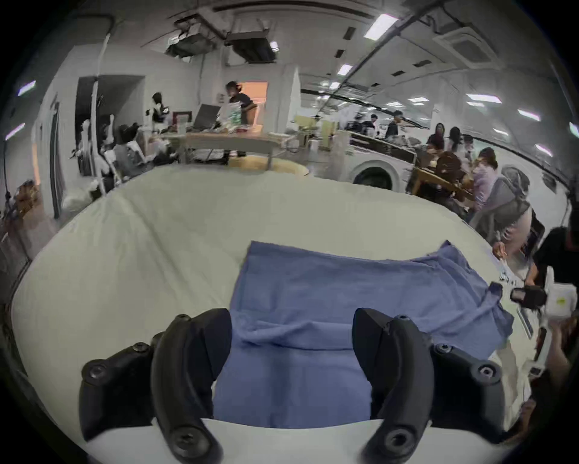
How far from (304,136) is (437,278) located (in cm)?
612.0

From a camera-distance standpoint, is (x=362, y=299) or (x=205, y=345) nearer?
(x=205, y=345)

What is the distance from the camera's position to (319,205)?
0.542 m

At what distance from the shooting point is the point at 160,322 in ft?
0.549

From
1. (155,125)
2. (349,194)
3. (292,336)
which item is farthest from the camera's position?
(155,125)

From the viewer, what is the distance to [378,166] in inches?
43.42

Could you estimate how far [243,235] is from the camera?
356 millimetres

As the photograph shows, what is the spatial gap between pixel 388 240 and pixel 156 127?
12.124 feet

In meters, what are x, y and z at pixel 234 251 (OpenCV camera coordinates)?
(-0.104, 0.034, 0.309)

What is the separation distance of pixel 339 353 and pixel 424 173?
148.1 cm

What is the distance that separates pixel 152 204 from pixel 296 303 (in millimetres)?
507

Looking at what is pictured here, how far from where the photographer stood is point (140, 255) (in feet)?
0.820

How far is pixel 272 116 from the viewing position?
4771 mm

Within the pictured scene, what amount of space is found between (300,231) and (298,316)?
0.218 meters

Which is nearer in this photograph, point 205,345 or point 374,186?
point 205,345

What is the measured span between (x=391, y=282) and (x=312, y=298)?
15.9cm

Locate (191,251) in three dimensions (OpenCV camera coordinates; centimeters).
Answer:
(-18.6, 3.5, 28.9)

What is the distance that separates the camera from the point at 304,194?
2.020ft

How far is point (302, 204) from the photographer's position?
53.0 centimetres

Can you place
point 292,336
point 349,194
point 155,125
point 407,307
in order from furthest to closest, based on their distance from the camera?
point 155,125, point 349,194, point 407,307, point 292,336

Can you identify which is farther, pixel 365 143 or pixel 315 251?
pixel 365 143

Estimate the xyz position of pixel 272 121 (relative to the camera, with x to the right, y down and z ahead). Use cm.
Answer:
(-58.3, -364.8, 487.1)

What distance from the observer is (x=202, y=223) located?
1.218ft
